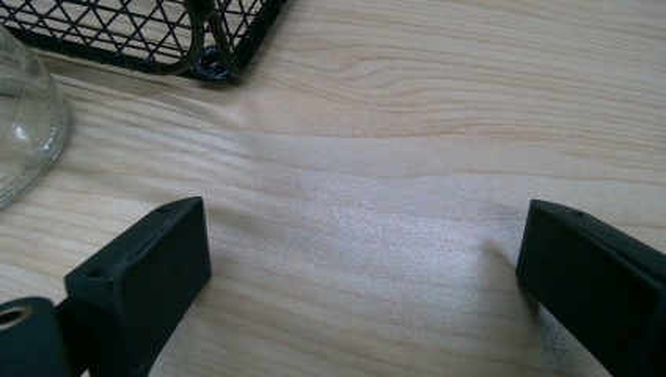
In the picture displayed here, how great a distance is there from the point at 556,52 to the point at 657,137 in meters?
0.048

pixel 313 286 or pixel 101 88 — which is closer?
pixel 313 286

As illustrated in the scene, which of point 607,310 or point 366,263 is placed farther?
point 366,263

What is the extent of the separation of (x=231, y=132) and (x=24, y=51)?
7.0 cm

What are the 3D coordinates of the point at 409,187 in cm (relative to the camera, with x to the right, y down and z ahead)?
(2.5, 0.0, 11.1)

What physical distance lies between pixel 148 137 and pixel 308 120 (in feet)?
0.186

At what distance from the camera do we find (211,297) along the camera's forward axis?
9.5 cm

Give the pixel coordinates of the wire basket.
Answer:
(157, 30)

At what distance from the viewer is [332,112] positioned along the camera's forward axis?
4.93 inches

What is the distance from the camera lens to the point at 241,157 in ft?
0.380

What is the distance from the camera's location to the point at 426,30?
14.6cm

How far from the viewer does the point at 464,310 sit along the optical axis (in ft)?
0.306

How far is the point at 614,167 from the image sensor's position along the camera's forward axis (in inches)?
4.48

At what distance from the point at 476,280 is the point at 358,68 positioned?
89 mm

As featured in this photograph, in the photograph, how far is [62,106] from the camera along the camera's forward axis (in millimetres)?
120

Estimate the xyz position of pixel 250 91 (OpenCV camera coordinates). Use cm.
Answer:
(-3.1, -3.7, 13.0)

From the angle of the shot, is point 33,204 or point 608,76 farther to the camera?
point 608,76

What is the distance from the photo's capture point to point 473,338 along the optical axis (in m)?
0.090
